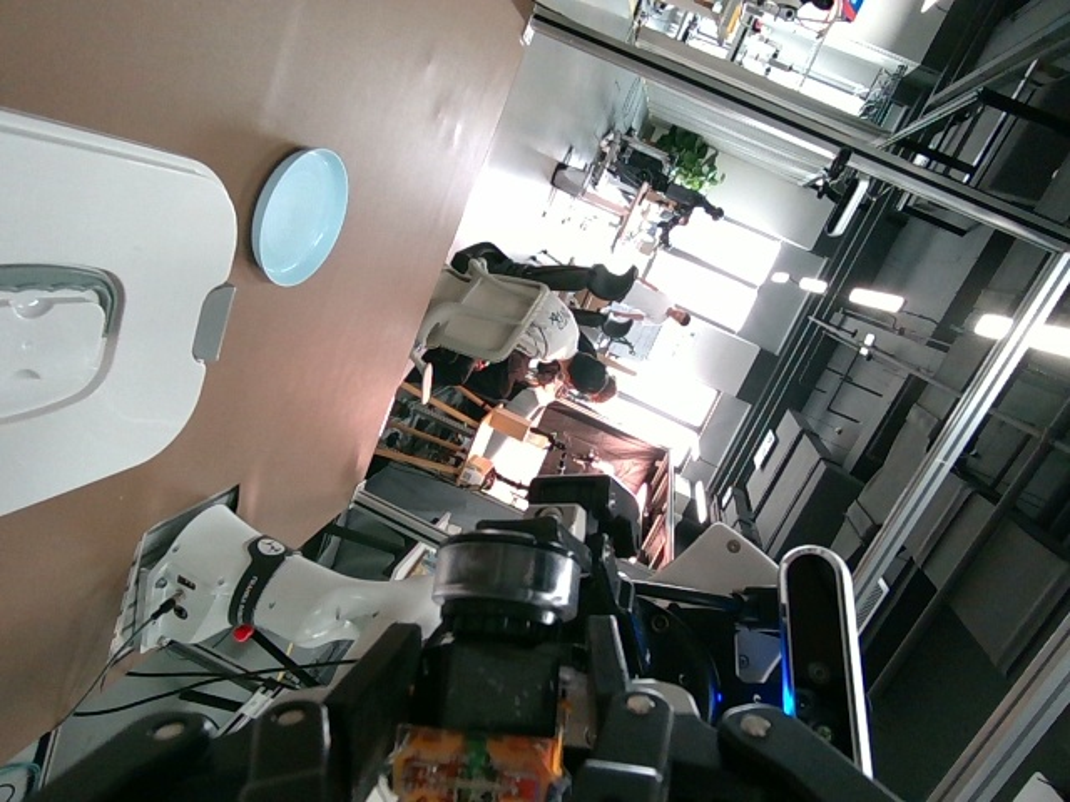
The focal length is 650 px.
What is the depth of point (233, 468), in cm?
96.9
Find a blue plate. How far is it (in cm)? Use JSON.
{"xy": [298, 216], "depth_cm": 83.1}
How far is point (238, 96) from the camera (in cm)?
64.8
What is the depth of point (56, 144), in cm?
32.8
